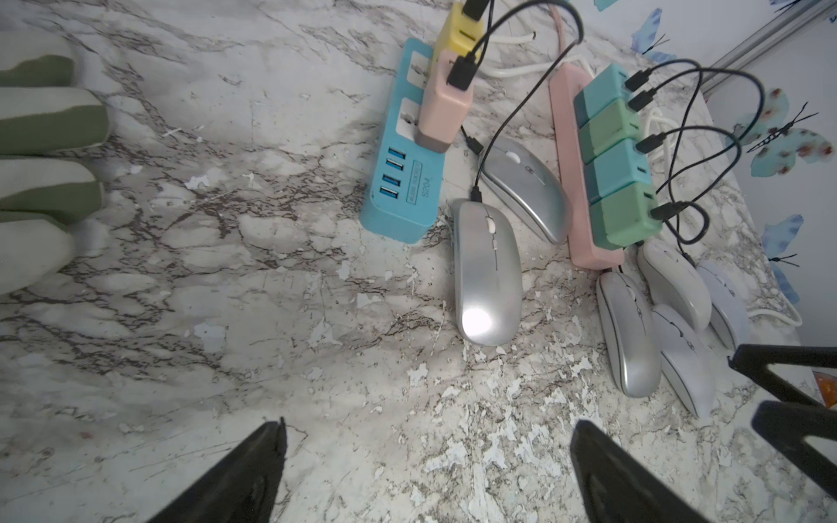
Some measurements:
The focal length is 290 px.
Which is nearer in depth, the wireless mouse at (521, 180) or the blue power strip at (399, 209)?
the blue power strip
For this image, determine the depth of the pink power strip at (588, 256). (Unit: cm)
approximately 27.7 centimetres
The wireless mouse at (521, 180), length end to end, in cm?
approximately 10.5 centimetres
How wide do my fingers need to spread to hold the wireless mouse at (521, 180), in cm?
approximately 5.4 centimetres
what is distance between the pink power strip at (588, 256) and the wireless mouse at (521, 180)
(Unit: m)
approximately 0.094 metres
